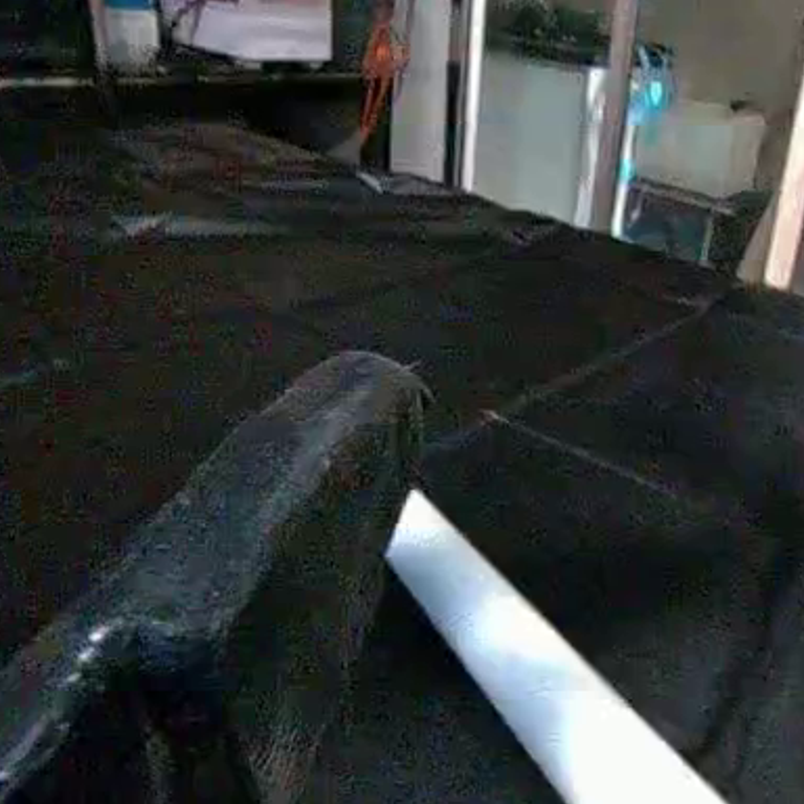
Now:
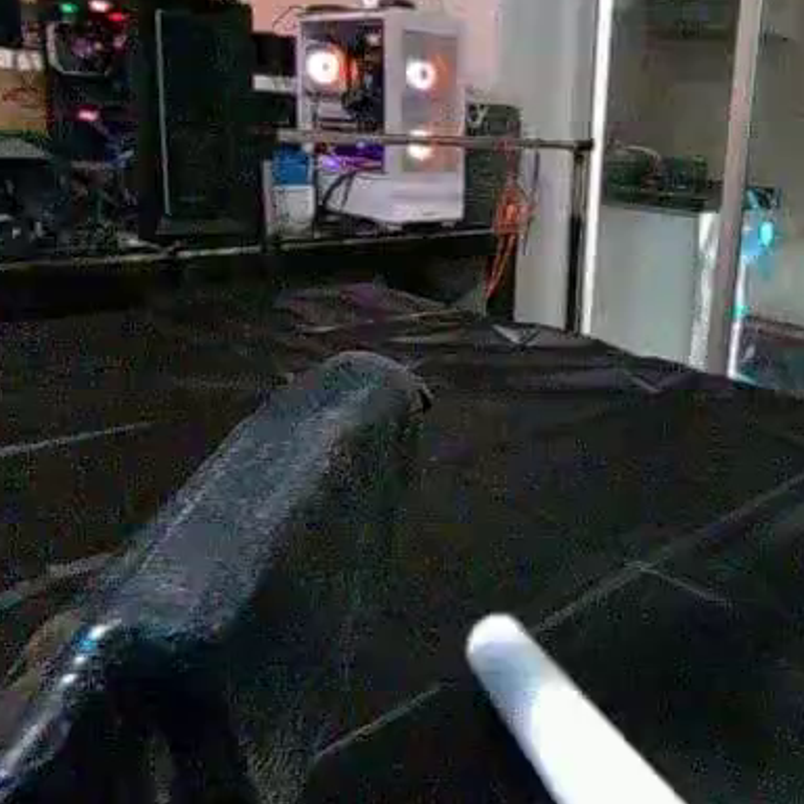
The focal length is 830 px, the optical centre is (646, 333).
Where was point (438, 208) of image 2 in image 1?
[302, 46]
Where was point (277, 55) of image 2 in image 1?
out of view
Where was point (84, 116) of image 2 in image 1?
out of view
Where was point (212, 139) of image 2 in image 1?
out of view
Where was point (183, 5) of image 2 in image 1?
out of view
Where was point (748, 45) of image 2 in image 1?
out of view
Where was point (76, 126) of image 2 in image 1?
out of view
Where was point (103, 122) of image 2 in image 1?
out of view
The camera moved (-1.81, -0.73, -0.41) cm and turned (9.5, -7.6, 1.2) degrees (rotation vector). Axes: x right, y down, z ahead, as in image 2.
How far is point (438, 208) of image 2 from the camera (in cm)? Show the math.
Same point in image 1: (302, 46)
Lens distortion: small
Corrected for the turn = (302, 46) rotated by (-9.5, 7.6, -1.2) degrees = (432, 207)
Parallax in x = 432 - 438 = -6 px, too small to triangulate
Depth by eye: about 170.6 cm
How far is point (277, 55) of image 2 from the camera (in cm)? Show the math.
Same point in image 1: out of view, so can't triangulate
Depth by eye: about 178.7 cm
